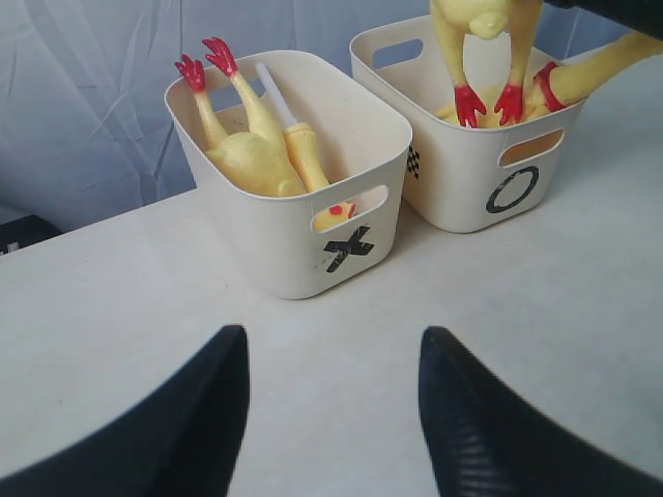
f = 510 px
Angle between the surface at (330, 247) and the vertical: 5°
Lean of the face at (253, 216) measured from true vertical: 6°
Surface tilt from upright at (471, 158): 9°
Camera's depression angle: 46°
